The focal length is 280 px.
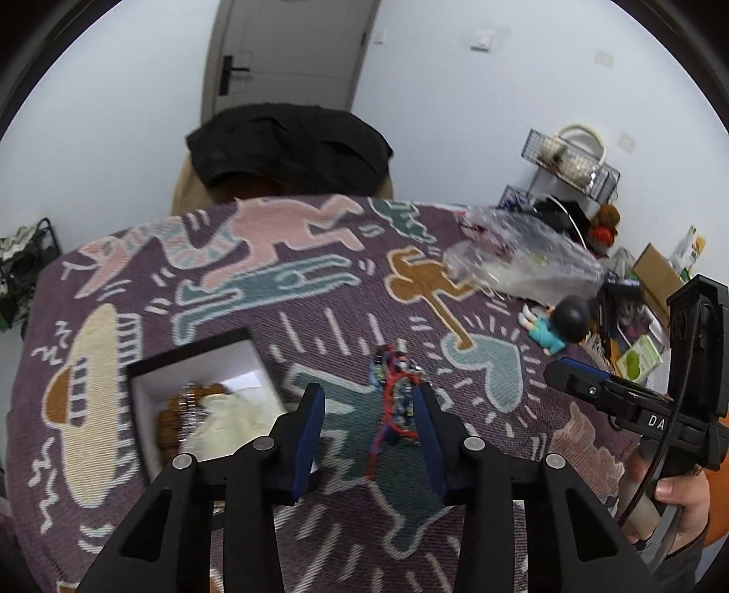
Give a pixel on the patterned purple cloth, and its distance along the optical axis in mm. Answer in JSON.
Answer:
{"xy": [319, 319], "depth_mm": 285}

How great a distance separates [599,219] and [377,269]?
2.110 feet

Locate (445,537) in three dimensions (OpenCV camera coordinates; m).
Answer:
(0.060, 0.166, 0.158)

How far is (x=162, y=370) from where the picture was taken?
16.1 cm

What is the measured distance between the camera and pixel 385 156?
0.610m

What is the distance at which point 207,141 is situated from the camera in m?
0.418

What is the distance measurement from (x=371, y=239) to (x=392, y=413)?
0.952 feet

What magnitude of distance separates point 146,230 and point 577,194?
1008mm

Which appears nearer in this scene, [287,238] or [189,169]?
[287,238]

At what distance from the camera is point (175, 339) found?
0.740ft

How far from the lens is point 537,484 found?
0.200 ft

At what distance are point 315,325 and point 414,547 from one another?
22.1 cm

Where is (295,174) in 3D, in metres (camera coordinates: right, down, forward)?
(-0.155, -0.313, 0.542)

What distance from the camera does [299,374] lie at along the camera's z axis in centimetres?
23.7

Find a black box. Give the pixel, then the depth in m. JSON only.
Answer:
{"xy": [201, 361], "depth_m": 0.178}

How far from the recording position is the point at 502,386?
27.5cm

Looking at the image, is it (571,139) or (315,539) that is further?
(571,139)

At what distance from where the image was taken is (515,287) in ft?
1.100

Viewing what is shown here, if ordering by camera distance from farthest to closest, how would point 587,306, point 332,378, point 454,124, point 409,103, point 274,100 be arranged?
1. point 274,100
2. point 409,103
3. point 454,124
4. point 587,306
5. point 332,378
